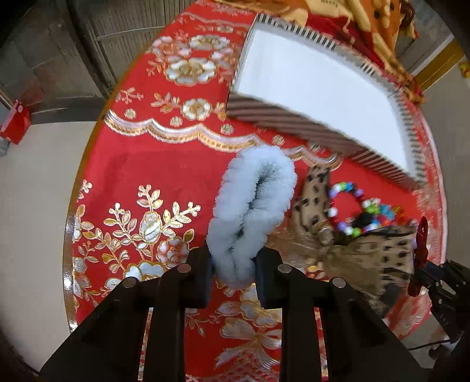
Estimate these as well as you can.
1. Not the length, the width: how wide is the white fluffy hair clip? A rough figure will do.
40 mm
